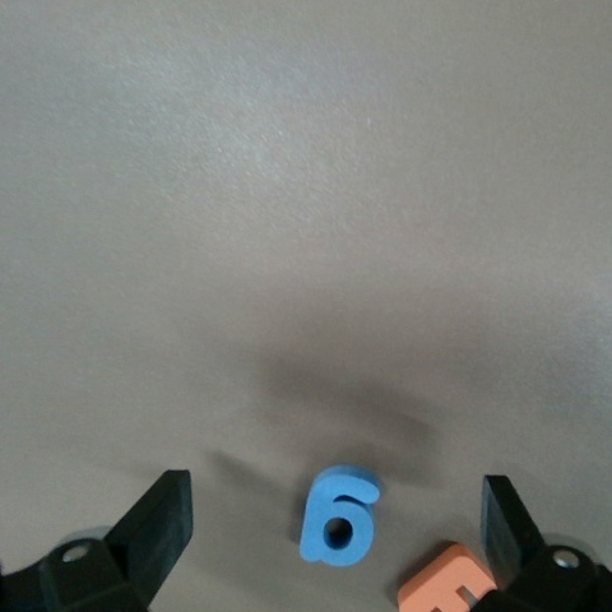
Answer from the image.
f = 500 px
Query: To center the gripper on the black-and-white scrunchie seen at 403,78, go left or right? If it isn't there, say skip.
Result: skip
